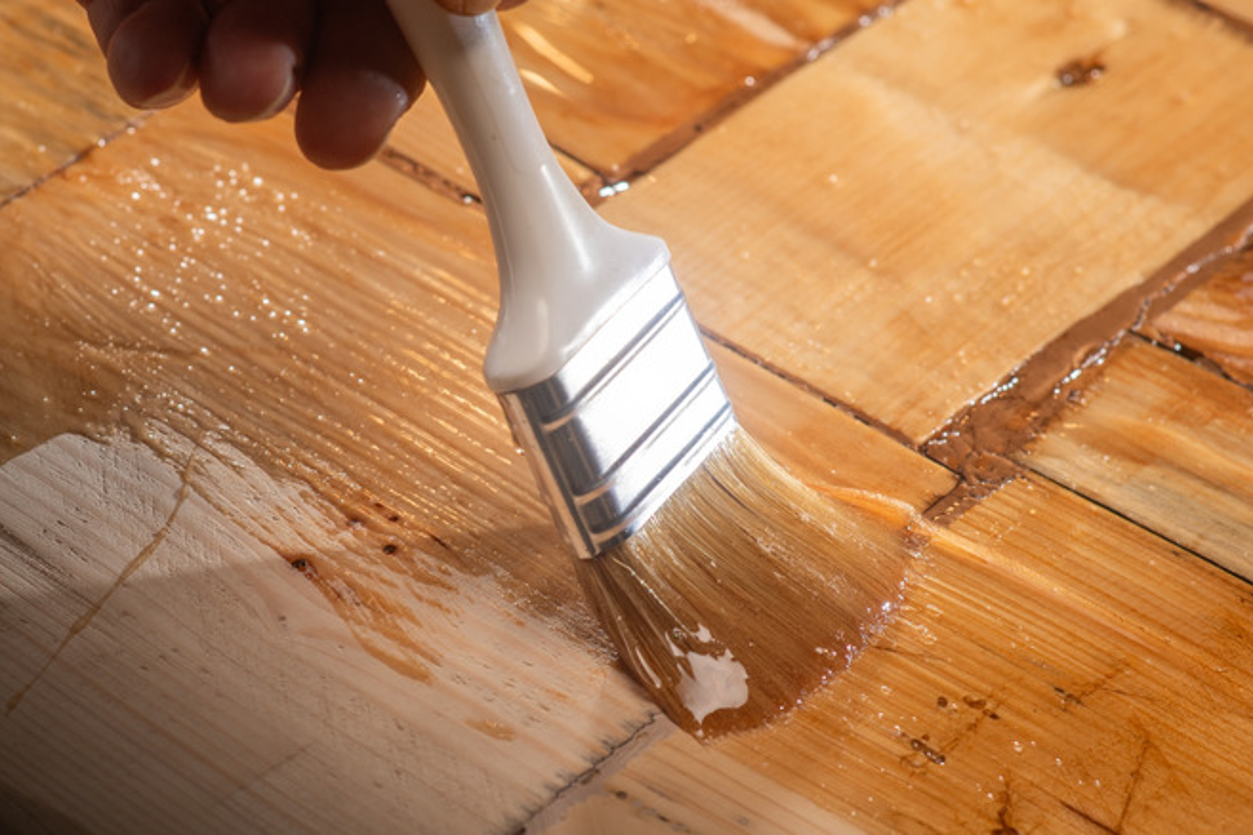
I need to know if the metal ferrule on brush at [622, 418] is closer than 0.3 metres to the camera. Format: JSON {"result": false}
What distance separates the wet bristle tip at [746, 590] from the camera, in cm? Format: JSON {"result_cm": 47.6}
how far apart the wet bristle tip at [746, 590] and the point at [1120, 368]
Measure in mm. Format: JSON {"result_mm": 112}
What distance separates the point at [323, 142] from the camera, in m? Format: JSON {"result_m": 0.496}
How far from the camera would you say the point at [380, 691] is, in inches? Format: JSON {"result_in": 18.4}
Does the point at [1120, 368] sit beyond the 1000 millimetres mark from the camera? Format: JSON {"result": false}
